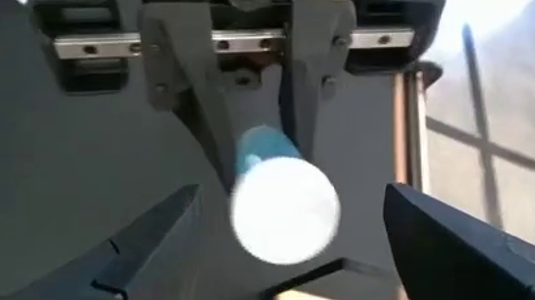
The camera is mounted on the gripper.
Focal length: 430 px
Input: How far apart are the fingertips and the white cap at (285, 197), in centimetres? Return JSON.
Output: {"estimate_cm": 1.1}
